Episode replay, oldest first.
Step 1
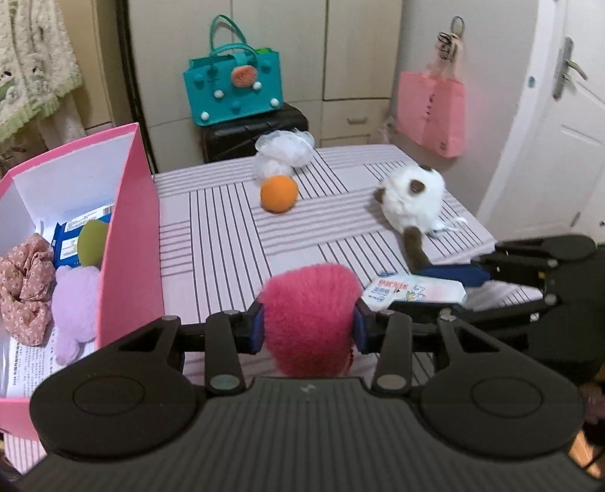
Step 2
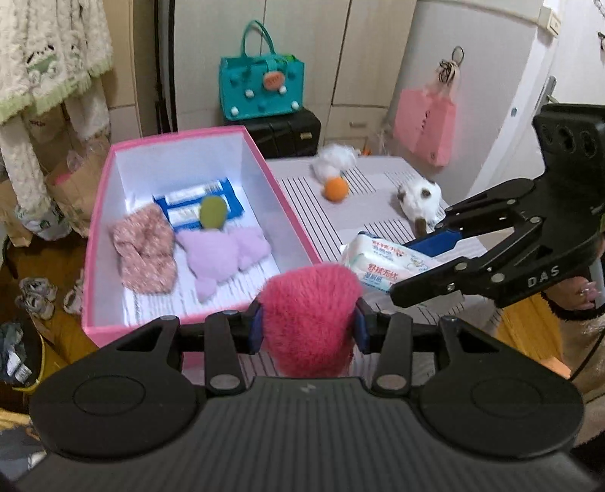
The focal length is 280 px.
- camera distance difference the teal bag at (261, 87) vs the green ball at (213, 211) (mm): 501
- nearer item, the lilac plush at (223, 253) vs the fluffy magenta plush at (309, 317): fluffy magenta plush
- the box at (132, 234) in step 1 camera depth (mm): 181
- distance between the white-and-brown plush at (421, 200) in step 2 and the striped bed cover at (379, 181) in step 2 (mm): 132
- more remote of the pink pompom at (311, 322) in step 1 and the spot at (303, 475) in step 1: pink pompom at (311, 322) in step 1
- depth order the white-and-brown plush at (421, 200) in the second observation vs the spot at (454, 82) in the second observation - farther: spot at (454, 82) in the second observation
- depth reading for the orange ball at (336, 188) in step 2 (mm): 456
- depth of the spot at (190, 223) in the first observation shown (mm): 306
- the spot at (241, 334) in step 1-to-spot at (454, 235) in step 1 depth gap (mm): 202
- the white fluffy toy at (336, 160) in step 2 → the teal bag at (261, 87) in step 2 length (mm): 580
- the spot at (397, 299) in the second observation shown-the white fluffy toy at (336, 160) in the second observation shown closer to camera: spot at (397, 299) in the second observation shown
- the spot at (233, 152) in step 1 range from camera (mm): 848
